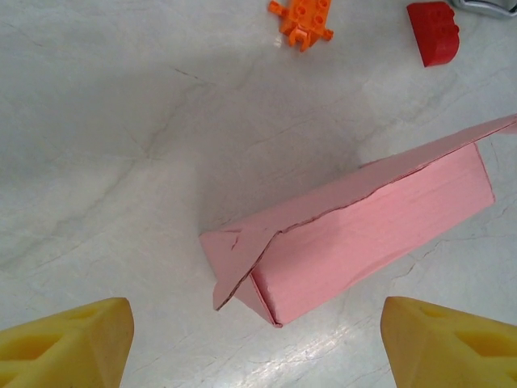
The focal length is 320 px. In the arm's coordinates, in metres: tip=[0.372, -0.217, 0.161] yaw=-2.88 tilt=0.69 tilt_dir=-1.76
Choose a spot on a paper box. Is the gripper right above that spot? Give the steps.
Paper box: pixel (287, 258)
Where the gripper would land: (188, 274)
Offset right in the image ≈ 0.027 m
Offset up in the image ≈ 0.015 m
Image right, in the arm's axes = (cos(yaw), sin(yaw)) = (cos(-2.88), sin(-2.88)) = (-0.966, -0.259)
Image up, in the arm's axes = (-sin(yaw), cos(yaw)) = (0.259, -0.966)
Move = offset right * image right + offset up * image up = 0.027 * (-0.966, -0.259) + 0.015 * (0.259, -0.966) = (-0.022, -0.021) m
Target = tip + move = (0.372, -0.217) + (-0.022, -0.021) = (0.350, -0.238) m
Length of the move = sqrt((-0.022)^2 + (-0.021)^2) = 0.030 m
Lined up (within 0.02 m)? 0.030 >= 0.02, so no
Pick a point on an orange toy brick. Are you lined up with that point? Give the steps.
Orange toy brick: pixel (304, 18)
Where the gripper would land: (188, 274)
Offset right in the image ≈ 0.082 m
Offset up in the image ≈ 0.198 m
Image right, in the arm's axes = (cos(yaw), sin(yaw)) = (cos(-2.88), sin(-2.88)) = (-0.966, -0.259)
Image up, in the arm's axes = (-sin(yaw), cos(yaw)) = (0.259, -0.966)
Move = offset right * image right + offset up * image up = 0.082 * (-0.966, -0.259) + 0.198 * (0.259, -0.966) = (-0.028, -0.213) m
Target = tip + move = (0.372, -0.217) + (-0.028, -0.213) = (0.344, -0.430) m
Length of the move = sqrt((-0.028)^2 + (-0.213)^2) = 0.215 m
Lined up (within 0.02 m)? 0.215 >= 0.02, so no
